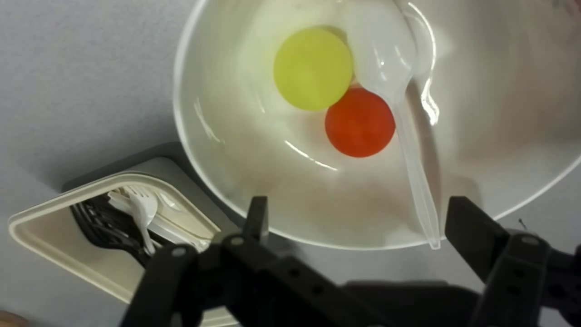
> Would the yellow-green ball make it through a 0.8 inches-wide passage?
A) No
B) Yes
A
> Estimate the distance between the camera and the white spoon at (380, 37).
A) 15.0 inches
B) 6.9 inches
B
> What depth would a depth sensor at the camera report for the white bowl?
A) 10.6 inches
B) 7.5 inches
B
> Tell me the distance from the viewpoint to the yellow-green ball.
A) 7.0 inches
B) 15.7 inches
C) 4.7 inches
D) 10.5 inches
A
